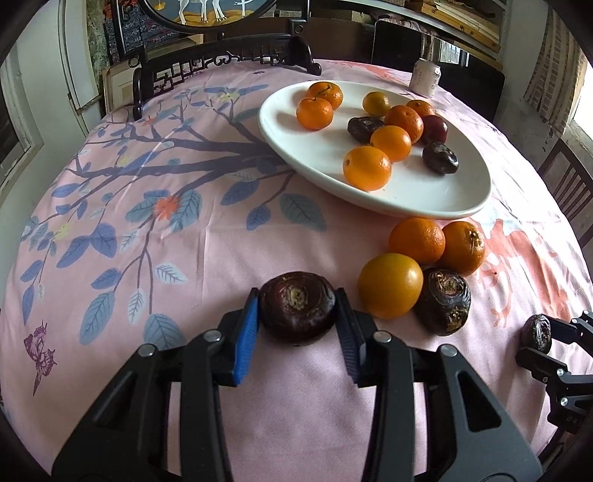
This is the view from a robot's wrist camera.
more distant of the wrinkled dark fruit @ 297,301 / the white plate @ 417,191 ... white plate
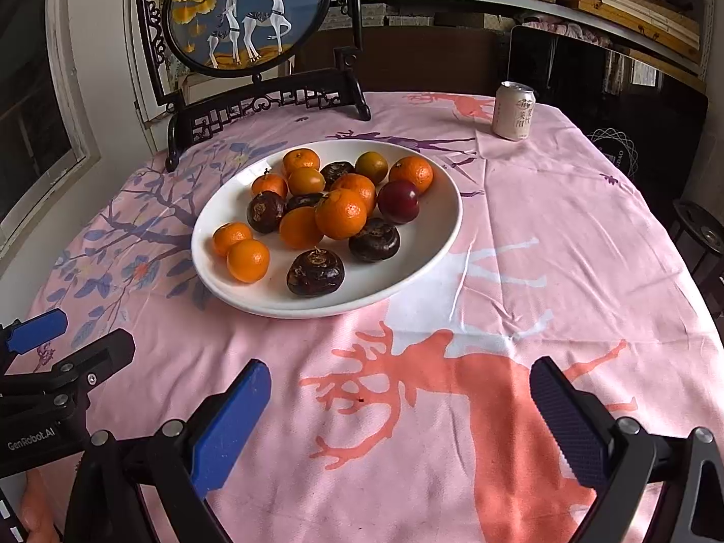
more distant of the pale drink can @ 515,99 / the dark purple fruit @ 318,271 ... pale drink can
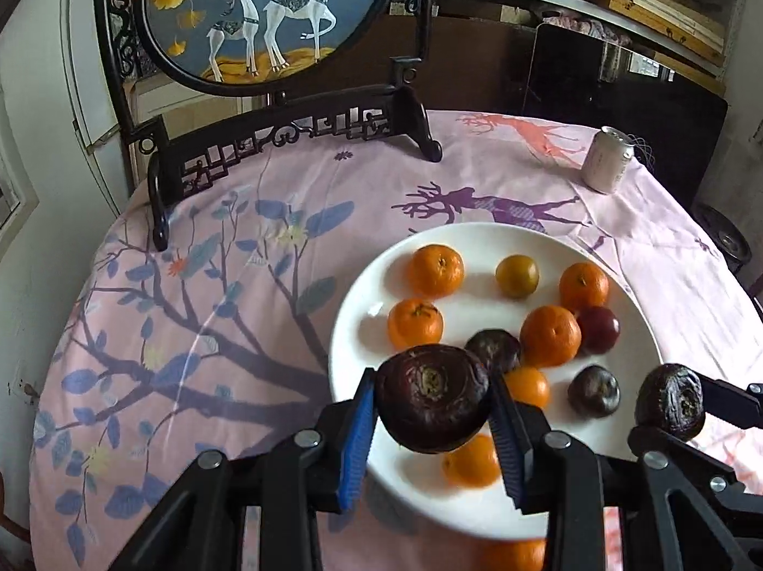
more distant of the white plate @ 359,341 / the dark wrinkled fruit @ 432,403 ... white plate
